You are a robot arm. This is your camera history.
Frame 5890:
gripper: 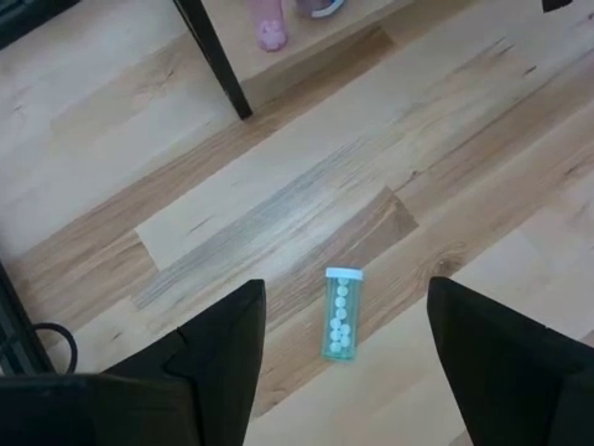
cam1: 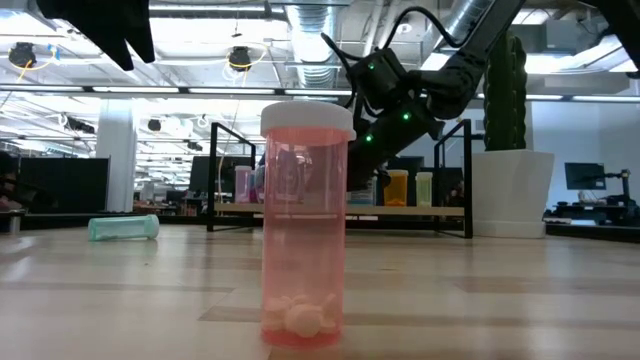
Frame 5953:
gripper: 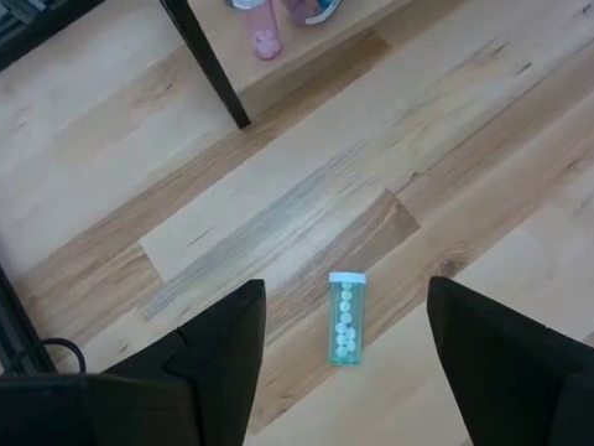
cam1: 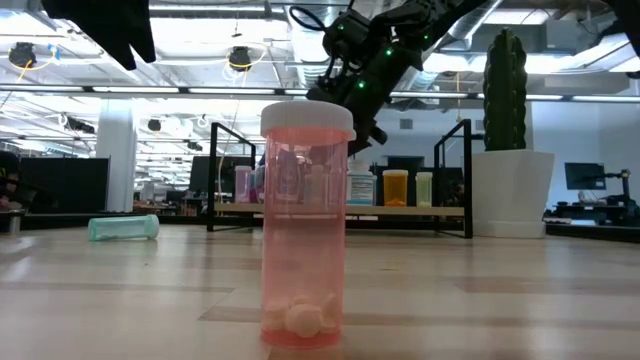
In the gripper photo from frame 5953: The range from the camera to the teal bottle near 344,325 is 28.3 centimeters.
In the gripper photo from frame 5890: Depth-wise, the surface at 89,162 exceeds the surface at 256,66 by 4.6 centimeters.
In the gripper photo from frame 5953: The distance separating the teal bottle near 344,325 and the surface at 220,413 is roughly 22.1 centimeters.
